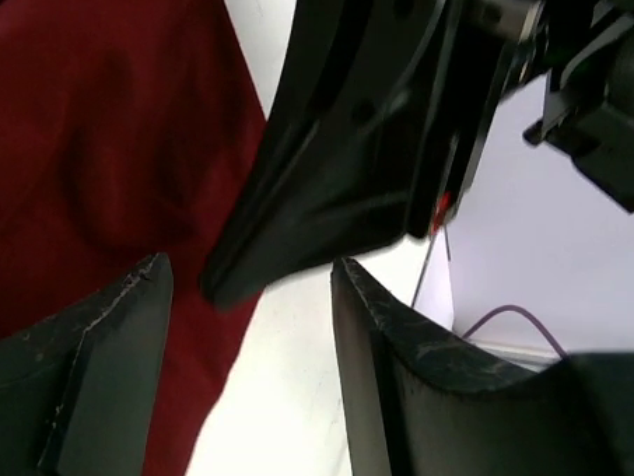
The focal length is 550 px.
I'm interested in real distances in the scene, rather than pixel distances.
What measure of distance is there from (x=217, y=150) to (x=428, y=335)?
193mm

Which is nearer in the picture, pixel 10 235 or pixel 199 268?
pixel 10 235

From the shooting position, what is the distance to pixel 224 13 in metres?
0.26

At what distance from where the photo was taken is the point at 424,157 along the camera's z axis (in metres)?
0.20

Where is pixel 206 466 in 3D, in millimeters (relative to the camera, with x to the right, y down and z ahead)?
(-61, 126, 306)

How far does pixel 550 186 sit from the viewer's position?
2.414 feet

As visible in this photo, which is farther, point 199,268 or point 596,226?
point 596,226

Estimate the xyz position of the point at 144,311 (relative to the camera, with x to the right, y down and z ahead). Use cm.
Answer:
(-3.7, 1.6, 11.7)

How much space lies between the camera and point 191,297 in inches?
9.68

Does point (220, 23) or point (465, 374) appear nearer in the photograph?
point (465, 374)

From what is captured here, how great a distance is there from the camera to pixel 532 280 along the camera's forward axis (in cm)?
86.7

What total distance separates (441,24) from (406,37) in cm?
1.1

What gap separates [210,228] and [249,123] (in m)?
0.07

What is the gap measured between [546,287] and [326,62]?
784 mm

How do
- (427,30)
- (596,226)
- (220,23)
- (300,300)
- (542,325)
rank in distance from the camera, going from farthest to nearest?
(542,325)
(596,226)
(300,300)
(220,23)
(427,30)

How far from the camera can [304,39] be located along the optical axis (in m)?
0.18

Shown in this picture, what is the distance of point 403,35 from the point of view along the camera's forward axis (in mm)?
162

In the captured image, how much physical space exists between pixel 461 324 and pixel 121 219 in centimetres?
86.7

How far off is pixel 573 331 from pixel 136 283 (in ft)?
3.02

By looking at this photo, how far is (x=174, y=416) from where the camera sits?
24.0 cm

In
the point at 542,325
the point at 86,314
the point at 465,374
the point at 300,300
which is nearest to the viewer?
the point at 465,374

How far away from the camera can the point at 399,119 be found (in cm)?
19.0

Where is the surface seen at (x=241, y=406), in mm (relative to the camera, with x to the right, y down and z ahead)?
(-47, 102, 338)
